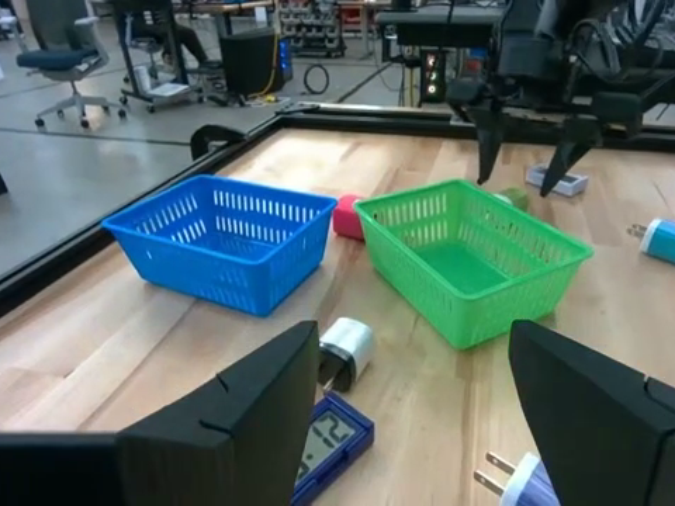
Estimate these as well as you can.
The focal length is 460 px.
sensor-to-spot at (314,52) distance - 16.4 ft
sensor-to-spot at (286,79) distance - 14.6 ft
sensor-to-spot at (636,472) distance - 0.2 ft
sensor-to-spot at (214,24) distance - 15.8 ft
